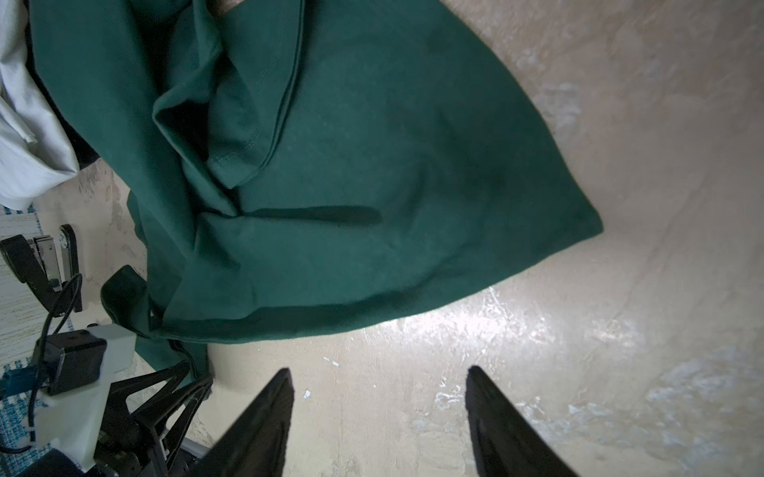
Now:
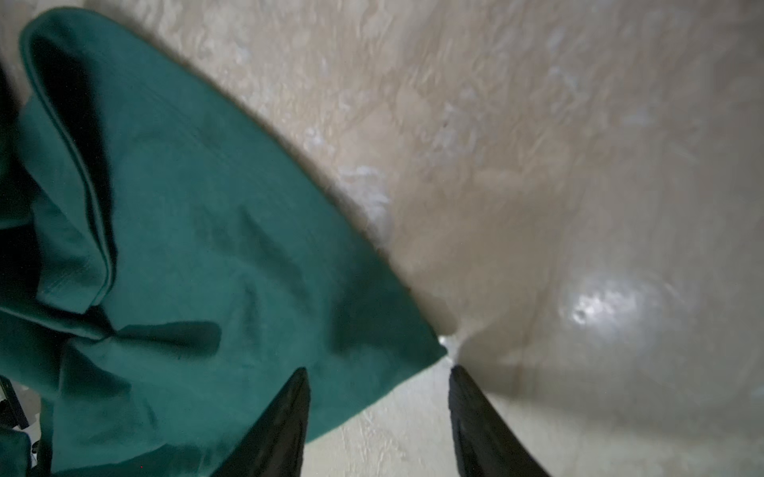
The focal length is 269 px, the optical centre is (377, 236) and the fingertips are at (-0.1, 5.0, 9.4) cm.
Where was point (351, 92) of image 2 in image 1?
[576, 25]
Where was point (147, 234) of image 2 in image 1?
[322, 125]
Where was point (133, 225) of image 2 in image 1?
[310, 116]
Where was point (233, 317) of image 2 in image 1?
[396, 200]
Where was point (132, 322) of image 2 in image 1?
[268, 205]
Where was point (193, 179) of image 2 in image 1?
[399, 79]
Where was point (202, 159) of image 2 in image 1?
[418, 63]
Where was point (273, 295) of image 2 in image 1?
[444, 183]
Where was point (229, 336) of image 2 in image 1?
[386, 217]
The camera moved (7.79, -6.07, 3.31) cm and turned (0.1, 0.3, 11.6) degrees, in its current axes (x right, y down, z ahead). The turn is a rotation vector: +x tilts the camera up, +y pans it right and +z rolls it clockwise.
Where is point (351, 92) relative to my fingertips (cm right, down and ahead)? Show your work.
Match in image 1: (576, 25)
Lens distortion: small
With the camera's turn undone = (576, 25) rotated by (-0.1, -0.3, -11.6) degrees = (527, -9)
Disparity in x = 527 - 351 = 176 px
Pixels from centre = 527 - 377 = 150 px
Depth = (focal length · move right - pixels from centre · move ahead) / disparity = (269 · 7.79 - 150 · 3.31) / 176 = (2095.51 - 496.5) / 176 = 1599.01 / 176 = 9.1 cm
Right of the camera ≈ -0.9 cm
Down from the camera ≈ -4.6 cm
From the fingertips = (right, down, depth) - fingertips = (-0.9, -4.6, 9.1) - (-0.1, 5.0, 9.4) = (-0.8, -9.6, -0.3) cm
Between the fingers? no
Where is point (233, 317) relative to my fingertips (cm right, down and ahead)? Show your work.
Match in image 1: (396, 200)
Lens distortion: small
With the camera's turn undone = (396, 200) rotated by (-0.1, -0.3, -11.6) degrees = (387, 198)
Disparity in x = 387 - 233 = 154 px
Pixels from centre = 387 - 377 = 10 px
Depth = (focal length · move right - pixels from centre · move ahead) / disparity = (269 · 7.79 - 10 · 3.31) / 154 = (2095.51 - 33.1) / 154 = 2062.41 / 154 = 13.4 cm
Right of the camera ≈ -7.2 cm
Down from the camera ≈ 3.8 cm
From the fingertips = (right, down, depth) - fingertips = (-7.2, 3.8, 13.4) - (-0.1, 5.0, 9.4) = (-7.1, -1.2, 4.0) cm
Between the fingers? no
